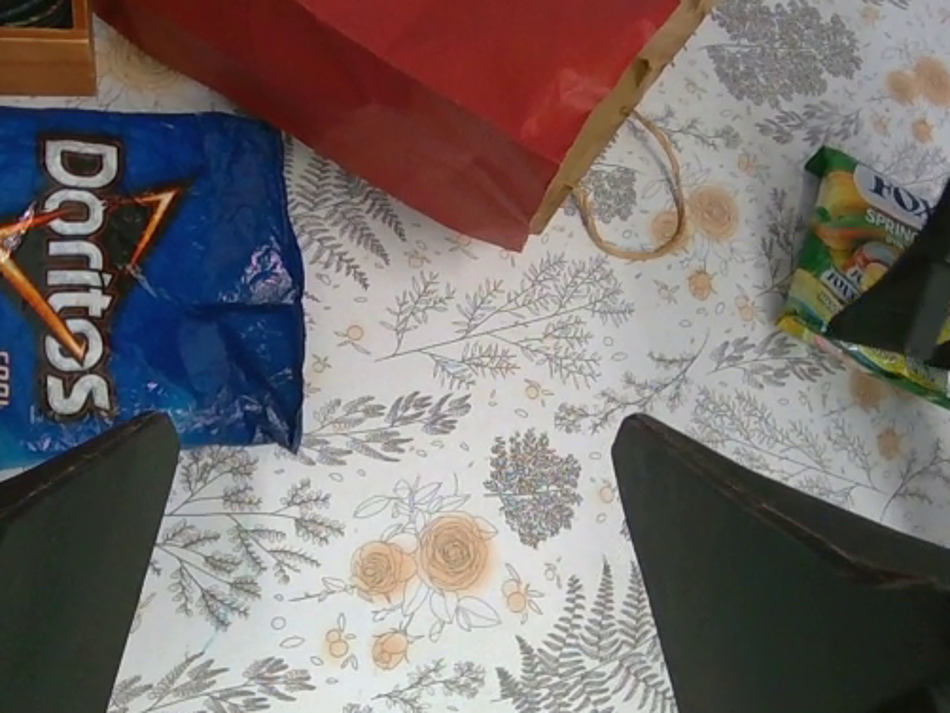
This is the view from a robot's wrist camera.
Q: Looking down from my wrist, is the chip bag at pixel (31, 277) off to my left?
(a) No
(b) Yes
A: b
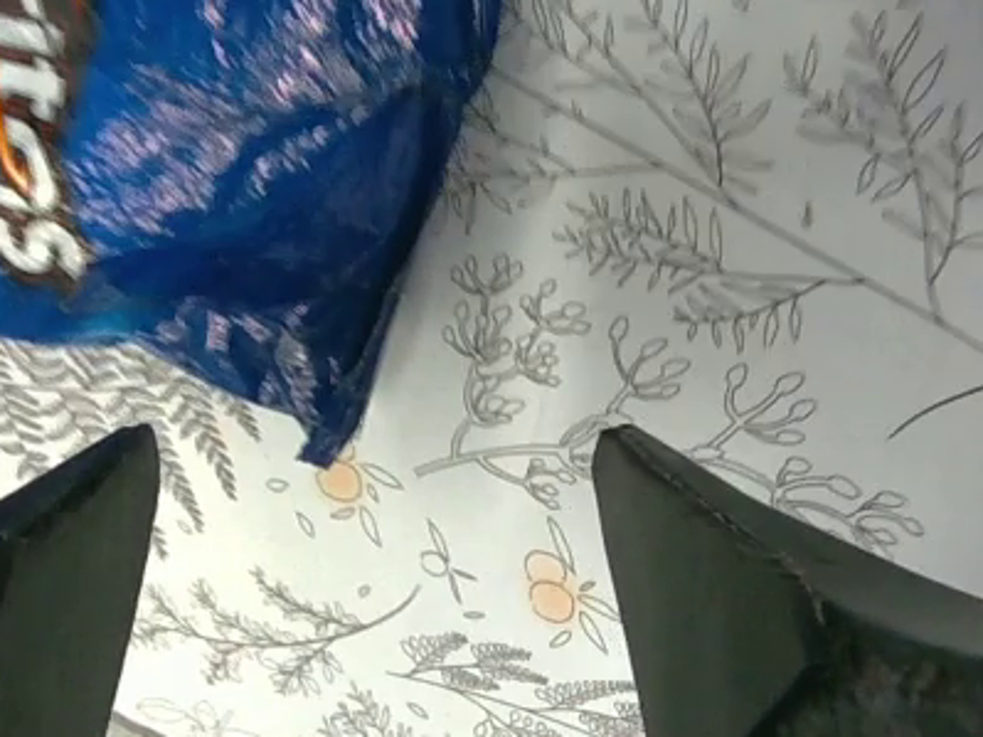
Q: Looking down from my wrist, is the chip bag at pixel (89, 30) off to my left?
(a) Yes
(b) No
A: a
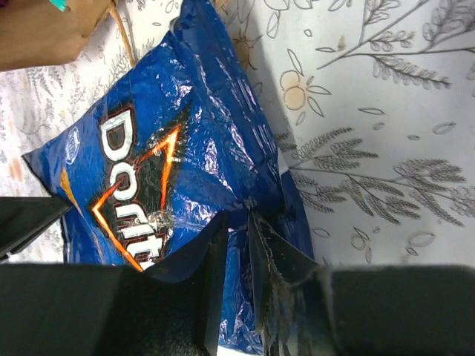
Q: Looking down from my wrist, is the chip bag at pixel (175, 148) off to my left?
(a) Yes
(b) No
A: a
